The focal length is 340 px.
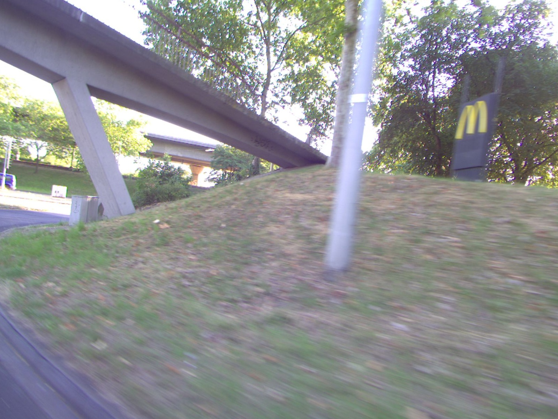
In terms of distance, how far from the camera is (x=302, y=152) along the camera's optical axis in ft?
56.7

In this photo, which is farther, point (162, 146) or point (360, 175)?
point (162, 146)

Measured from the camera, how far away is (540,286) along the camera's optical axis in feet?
14.5

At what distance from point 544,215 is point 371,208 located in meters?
3.00

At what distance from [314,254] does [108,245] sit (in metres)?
4.80

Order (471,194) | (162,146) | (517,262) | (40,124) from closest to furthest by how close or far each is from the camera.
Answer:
(517,262) < (471,194) < (40,124) < (162,146)

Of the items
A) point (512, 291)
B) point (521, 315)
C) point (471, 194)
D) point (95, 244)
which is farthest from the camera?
point (95, 244)

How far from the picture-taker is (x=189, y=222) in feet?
30.4

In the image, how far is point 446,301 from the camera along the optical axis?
4.32 meters

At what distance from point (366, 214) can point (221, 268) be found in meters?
3.19

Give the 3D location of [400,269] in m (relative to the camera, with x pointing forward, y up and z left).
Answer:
(5.13, -0.86, -1.81)

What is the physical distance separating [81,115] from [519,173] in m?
29.1

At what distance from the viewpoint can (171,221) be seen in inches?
366

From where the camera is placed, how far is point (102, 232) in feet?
29.2

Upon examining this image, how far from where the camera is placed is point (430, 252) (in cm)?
555

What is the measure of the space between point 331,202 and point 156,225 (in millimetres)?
4655

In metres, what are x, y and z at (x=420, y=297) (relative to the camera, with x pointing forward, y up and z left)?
(4.37, -1.08, -1.81)

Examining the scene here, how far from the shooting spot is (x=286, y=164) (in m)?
18.1

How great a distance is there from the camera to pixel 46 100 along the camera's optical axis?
65.2 metres

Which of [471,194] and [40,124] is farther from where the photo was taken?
[40,124]

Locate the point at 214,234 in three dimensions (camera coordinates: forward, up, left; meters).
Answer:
(7.89, -0.55, 1.48)

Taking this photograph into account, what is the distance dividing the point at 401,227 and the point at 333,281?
217cm
